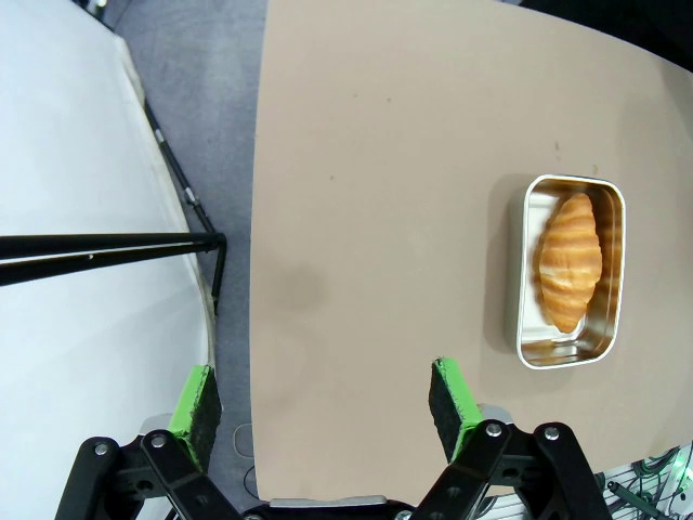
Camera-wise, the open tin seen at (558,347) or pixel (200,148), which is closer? The open tin seen at (558,347)
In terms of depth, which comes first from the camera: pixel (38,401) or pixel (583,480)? Pixel (583,480)
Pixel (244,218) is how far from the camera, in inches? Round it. 49 inches
